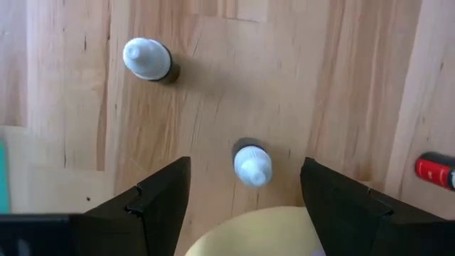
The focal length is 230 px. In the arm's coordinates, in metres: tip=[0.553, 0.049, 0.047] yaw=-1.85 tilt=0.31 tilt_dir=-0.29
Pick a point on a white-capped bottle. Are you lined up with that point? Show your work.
White-capped bottle: at (253, 165)
Spot straight below the gripper: (250, 170)
Gap right in the image ≈ 0.000 m
Gap up in the image ≈ 0.005 m
Image right, in the arm's axes = (cos(yaw), sin(yaw)) = (cos(-1.85), sin(-1.85)) = (-0.276, -0.961)
Image up, in the arm's axes = (-sin(yaw), cos(yaw)) = (0.961, -0.276)
Move = gap right * image right + gap up * image up = 0.000 * (-0.276, -0.961) + 0.005 * (0.961, -0.276) = (0.005, -0.001) m
New position = tip + move = (0.553, 0.049) + (0.005, -0.001) = (0.558, 0.048) m
Length of the move = sqrt(0.005^2 + (-0.001)^2) = 0.005 m
Lined up (within 0.02 m)? 0.005 < 0.02, so yes
